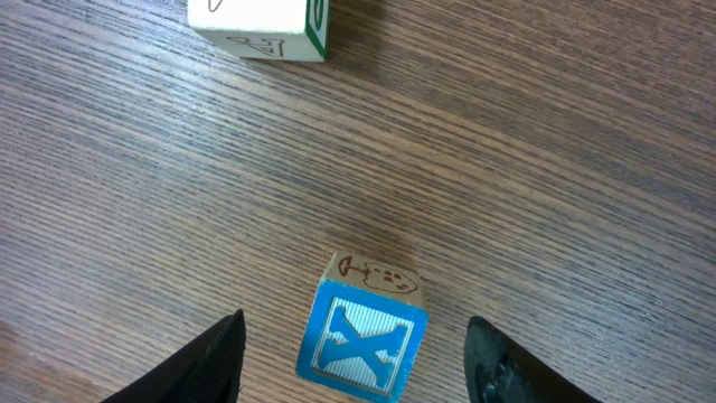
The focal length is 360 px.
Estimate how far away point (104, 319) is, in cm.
13.5
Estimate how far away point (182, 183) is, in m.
0.13
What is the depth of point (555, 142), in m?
0.12
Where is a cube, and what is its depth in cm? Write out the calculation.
Location: (366, 325)
Edges: (311, 311), (418, 344)
Apparent span = sqrt((418 - 311)^2 + (344 - 311)^2) = 112 px
Actual span: about 2.6 cm
Depth = focal length * actual span / apparent span = 360 * 2.6 / 112 = 8.4 cm
